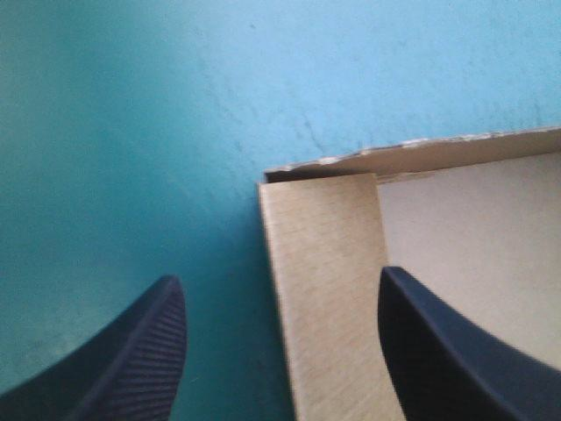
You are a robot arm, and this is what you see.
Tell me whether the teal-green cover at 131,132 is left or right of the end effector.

left

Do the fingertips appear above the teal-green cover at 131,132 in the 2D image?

no

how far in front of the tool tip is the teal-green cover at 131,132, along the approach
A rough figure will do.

~7 inches

